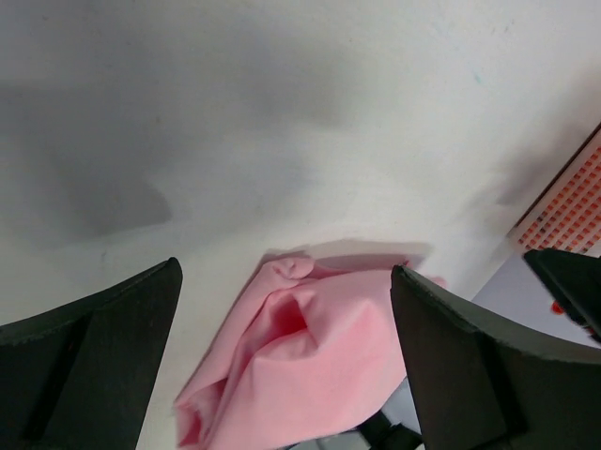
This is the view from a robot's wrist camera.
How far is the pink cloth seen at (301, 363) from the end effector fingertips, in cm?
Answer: About 12.1 cm.
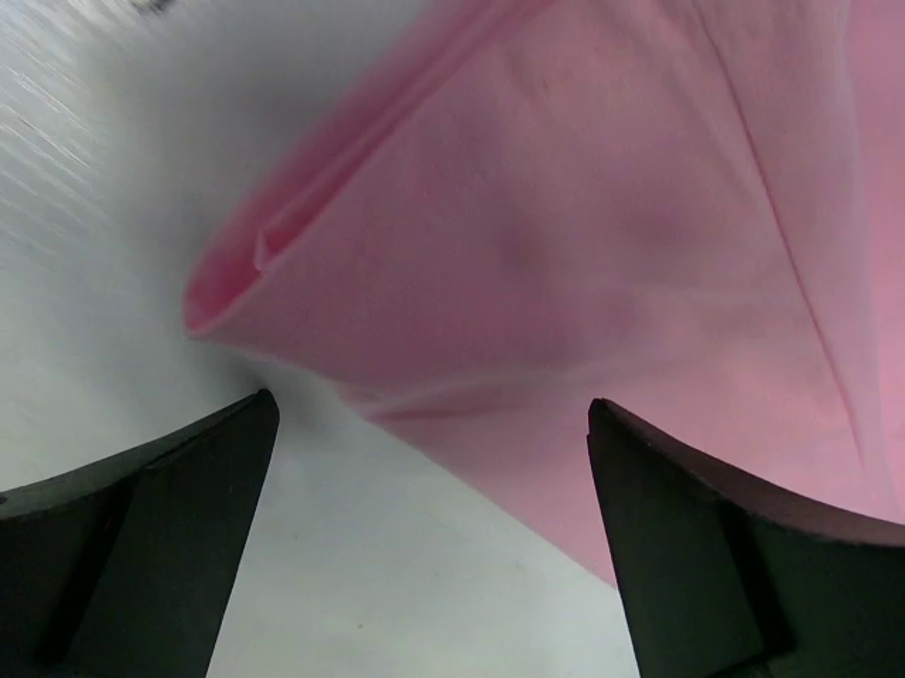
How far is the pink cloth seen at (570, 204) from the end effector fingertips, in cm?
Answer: About 6.4 cm.
